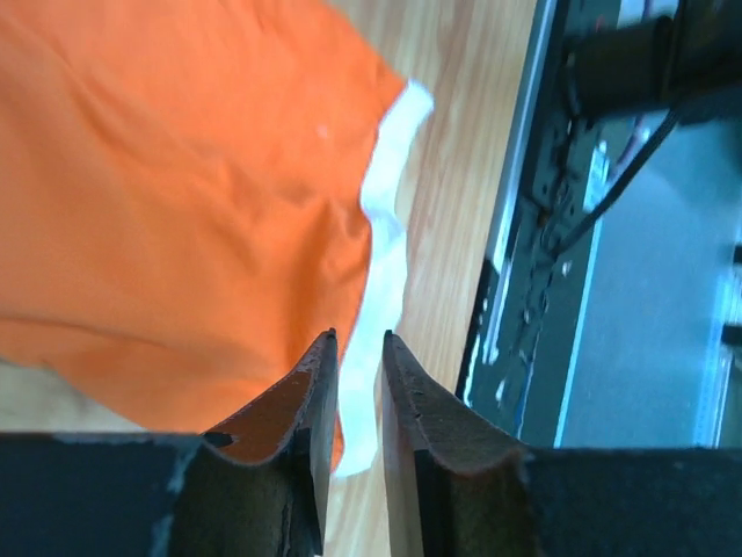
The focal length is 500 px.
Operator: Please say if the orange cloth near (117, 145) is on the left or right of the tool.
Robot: left
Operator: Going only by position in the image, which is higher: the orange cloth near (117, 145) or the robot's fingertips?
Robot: the orange cloth near (117, 145)
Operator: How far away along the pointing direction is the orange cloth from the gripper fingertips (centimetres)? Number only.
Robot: 6.1
